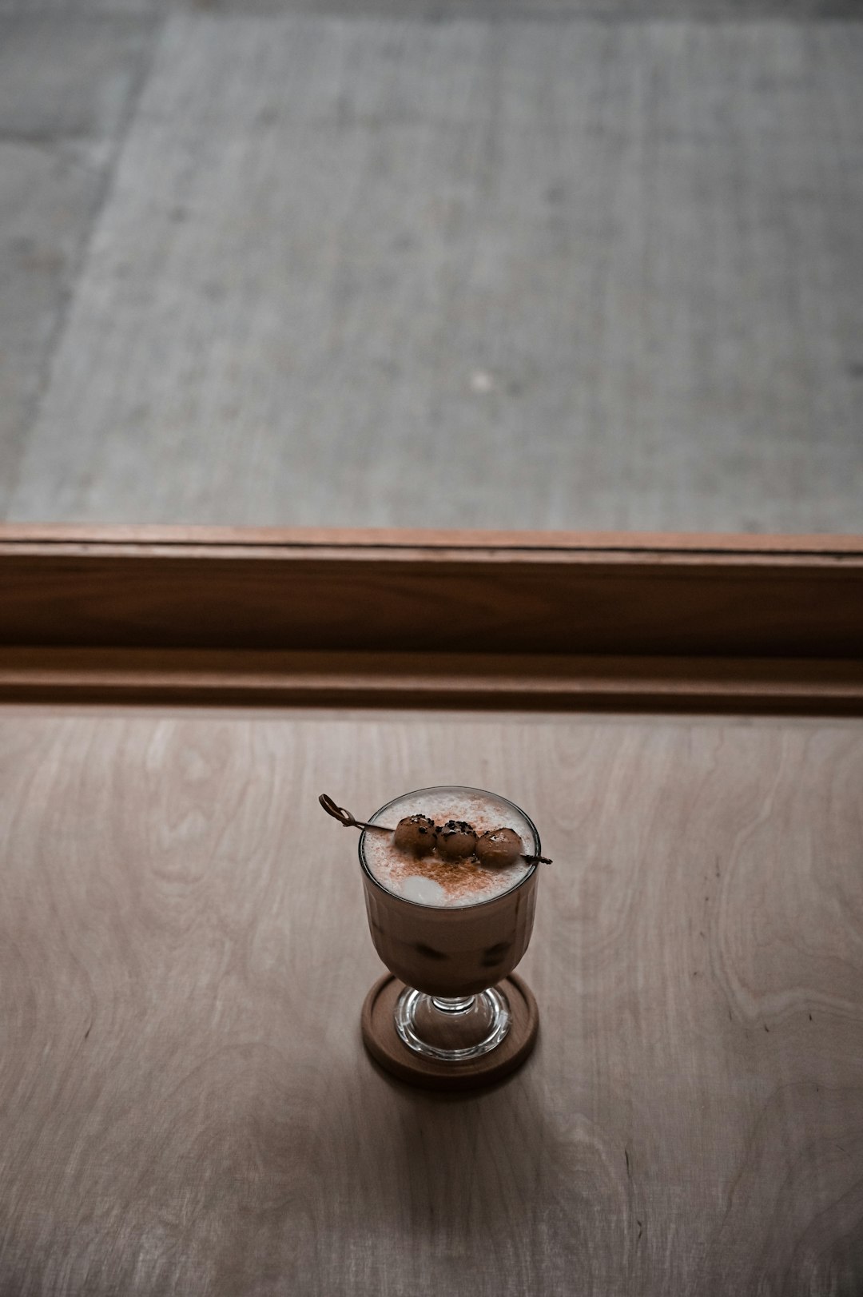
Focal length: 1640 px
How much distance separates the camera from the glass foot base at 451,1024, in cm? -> 80.2 centimeters
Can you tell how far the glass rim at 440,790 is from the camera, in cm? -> 79.0 centimeters
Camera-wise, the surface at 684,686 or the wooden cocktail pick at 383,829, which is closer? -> The wooden cocktail pick at 383,829
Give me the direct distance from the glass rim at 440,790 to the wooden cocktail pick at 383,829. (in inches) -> 1.5 inches
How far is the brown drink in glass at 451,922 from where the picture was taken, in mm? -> 726 millimeters
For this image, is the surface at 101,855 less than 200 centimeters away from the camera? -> Yes
